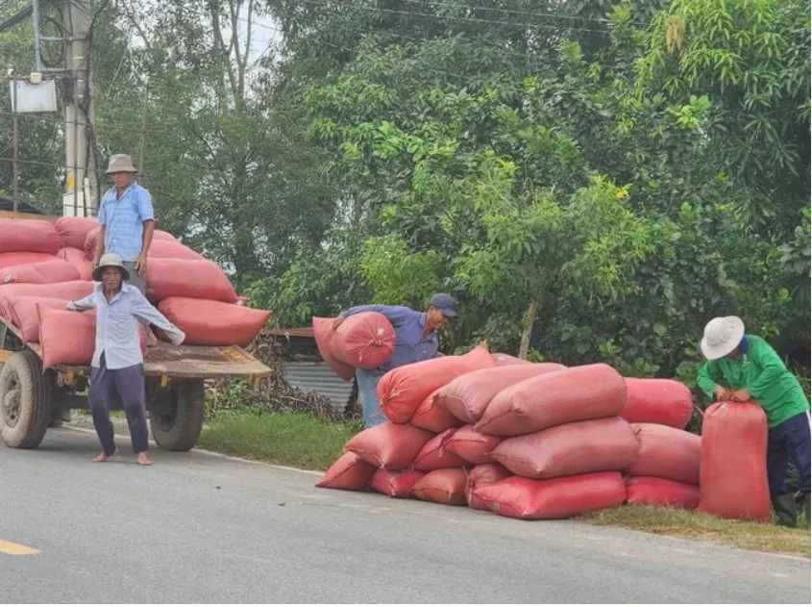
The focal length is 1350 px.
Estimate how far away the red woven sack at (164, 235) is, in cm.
1273.4
